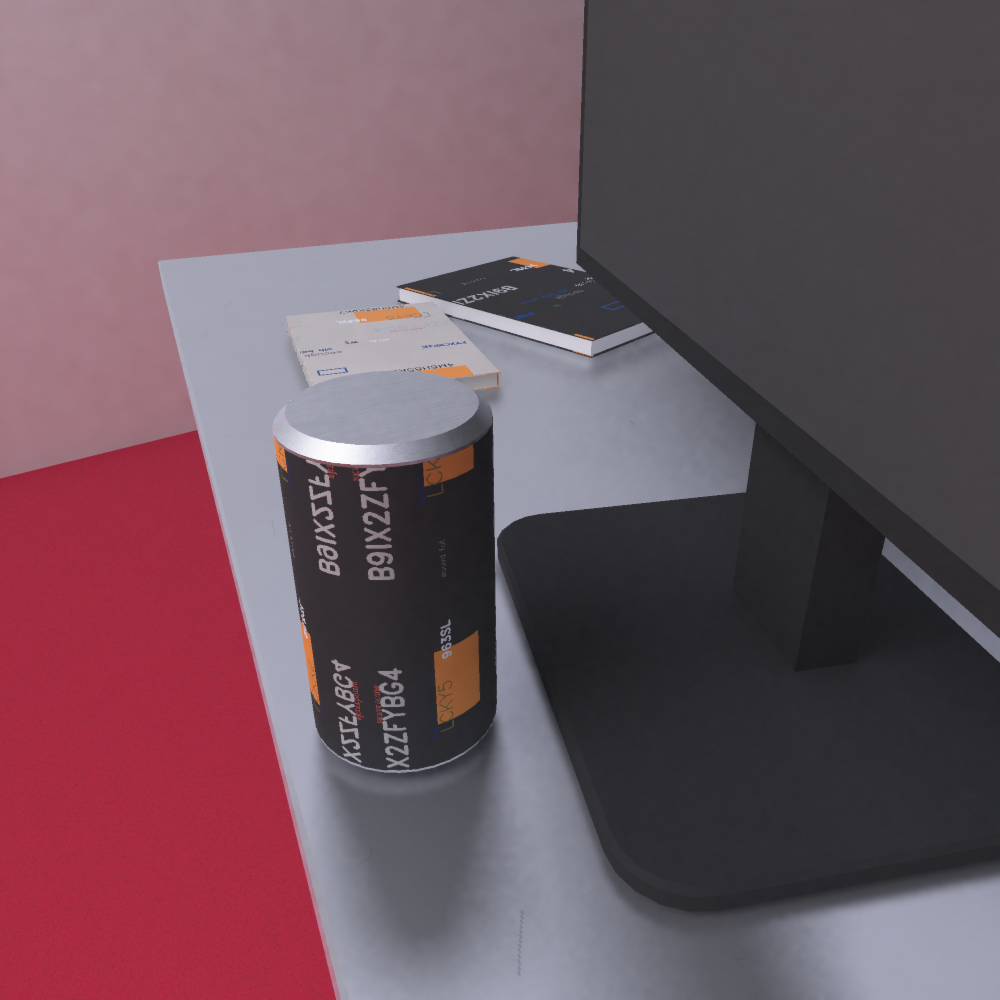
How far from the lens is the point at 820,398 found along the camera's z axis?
0.890 feet

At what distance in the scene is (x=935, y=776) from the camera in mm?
281

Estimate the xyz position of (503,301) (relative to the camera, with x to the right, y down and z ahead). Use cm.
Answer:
(0.3, -16.8, 74.6)

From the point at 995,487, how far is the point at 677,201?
207mm

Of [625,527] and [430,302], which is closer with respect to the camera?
[625,527]

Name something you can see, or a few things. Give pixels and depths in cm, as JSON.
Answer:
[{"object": "book", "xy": [533, 304], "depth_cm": 73.8}]

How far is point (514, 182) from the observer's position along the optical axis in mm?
2987

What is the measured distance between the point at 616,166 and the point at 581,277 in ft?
1.247

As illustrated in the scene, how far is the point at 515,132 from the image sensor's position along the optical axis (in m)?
2.914

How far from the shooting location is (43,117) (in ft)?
7.014

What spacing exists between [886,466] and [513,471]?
10.76 inches

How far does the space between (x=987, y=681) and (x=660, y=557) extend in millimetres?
136

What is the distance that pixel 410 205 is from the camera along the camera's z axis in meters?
2.796

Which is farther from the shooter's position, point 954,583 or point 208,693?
point 208,693

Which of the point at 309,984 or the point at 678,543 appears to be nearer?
the point at 678,543

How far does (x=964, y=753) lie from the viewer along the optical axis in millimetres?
290

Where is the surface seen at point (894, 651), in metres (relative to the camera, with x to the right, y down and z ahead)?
(0.151, 0.058, 0.337)

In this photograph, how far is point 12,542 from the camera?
2102 millimetres
